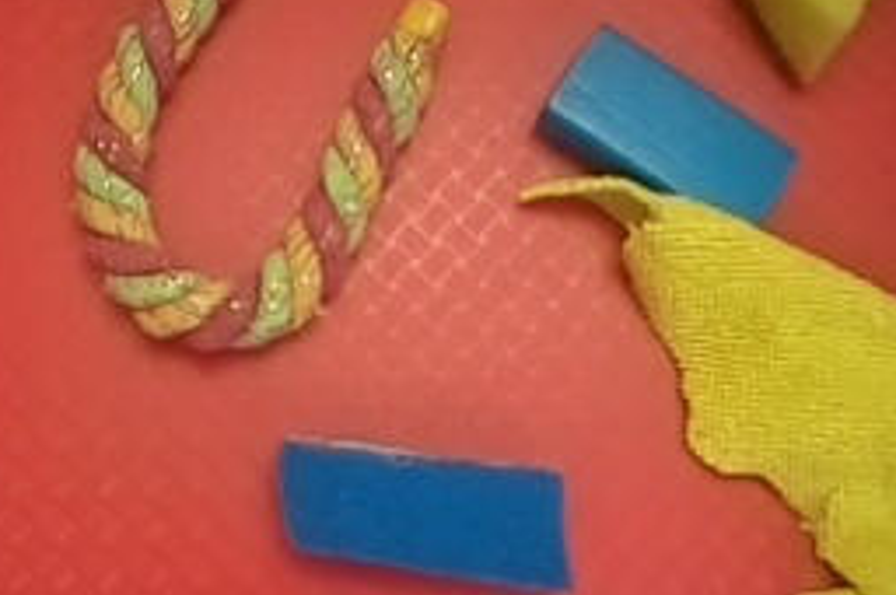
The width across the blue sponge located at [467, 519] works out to 26 mm.
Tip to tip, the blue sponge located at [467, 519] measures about 66 mm.
